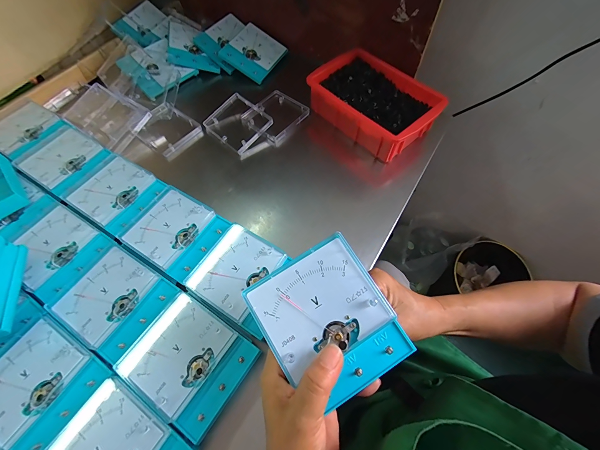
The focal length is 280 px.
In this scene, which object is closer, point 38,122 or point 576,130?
point 38,122

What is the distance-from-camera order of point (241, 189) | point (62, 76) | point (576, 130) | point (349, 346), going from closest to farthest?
point (349, 346)
point (241, 189)
point (62, 76)
point (576, 130)

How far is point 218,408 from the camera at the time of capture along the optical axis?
27.5cm

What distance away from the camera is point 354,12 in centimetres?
45.4

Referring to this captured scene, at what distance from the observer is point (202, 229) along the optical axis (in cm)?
36.5

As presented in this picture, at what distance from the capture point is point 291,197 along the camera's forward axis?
425 mm

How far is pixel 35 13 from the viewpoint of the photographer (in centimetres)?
47.3

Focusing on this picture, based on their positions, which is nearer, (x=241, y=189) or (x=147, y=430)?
(x=147, y=430)

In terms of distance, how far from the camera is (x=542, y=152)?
64.1cm

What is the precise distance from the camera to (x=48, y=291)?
327 mm

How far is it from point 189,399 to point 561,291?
1.366 ft

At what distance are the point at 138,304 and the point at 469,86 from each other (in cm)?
79.2

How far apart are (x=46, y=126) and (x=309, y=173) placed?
0.438 meters

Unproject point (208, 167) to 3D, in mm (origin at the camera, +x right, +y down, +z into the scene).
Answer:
(-151, -95, 454)

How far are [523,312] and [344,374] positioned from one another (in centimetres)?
21.9

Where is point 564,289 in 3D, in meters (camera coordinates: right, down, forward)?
(0.297, 0.072, 0.311)

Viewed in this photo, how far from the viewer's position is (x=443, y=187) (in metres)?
0.822

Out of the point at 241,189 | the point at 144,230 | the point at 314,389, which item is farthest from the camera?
the point at 241,189

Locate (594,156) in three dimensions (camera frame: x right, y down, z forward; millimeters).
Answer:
(629, -147, 591)

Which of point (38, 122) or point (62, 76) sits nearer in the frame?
point (38, 122)

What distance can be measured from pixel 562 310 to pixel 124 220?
20.76 inches

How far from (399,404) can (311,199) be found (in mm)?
306

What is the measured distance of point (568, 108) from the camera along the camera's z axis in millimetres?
533
